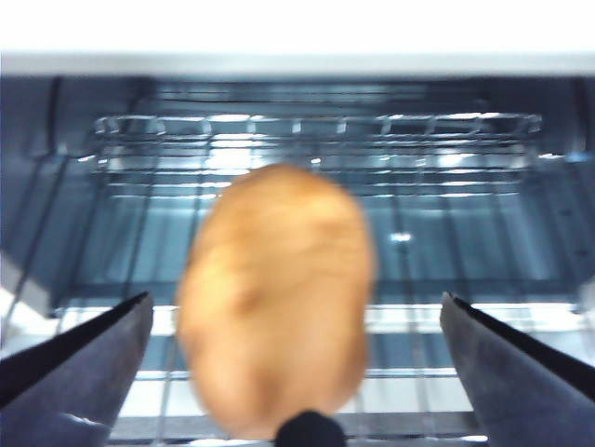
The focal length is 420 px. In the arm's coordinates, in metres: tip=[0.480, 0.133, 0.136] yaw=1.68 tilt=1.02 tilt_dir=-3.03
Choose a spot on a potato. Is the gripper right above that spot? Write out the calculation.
Potato: pixel (280, 298)
Spot straight below the gripper: (304, 306)
Gap right in the picture ≈ -0.008 m
Gap up in the picture ≈ 0.002 m
Picture right, in the arm's axes = (cos(yaw), sin(yaw)) = (cos(1.68), sin(1.68)) = (-0.109, 0.994)
Picture up, in the arm's axes = (-sin(yaw), cos(yaw)) = (-0.994, -0.109)
Move = gap right * picture right + gap up * picture up = -0.008 * (-0.109, 0.994) + 0.002 * (-0.994, -0.109) = (-0.001, -0.008) m
Target = tip + move = (0.480, 0.133) + (-0.001, -0.008) = (0.479, 0.125) m
Length of the move = sqrt((-0.001)^2 + (-0.008)^2) = 0.008 m
Lined up (within 0.02 m)? 0.008 < 0.02, so yes
